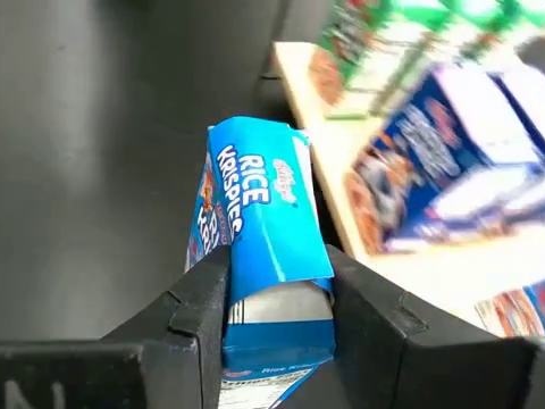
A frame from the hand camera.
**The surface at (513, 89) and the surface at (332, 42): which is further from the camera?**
the surface at (332, 42)

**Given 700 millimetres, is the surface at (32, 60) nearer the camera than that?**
yes

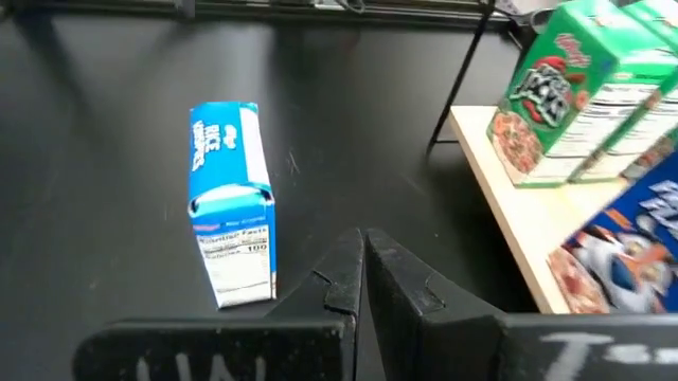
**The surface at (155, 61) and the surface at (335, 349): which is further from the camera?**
the surface at (155, 61)

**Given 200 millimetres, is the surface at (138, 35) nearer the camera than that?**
no

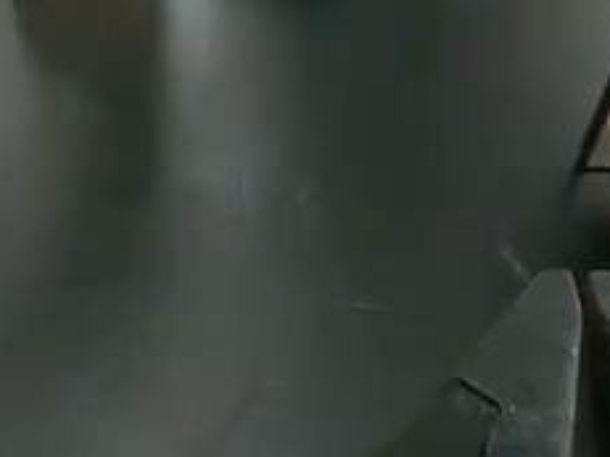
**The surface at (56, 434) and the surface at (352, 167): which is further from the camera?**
the surface at (352, 167)

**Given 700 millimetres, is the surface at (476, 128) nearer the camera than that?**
yes

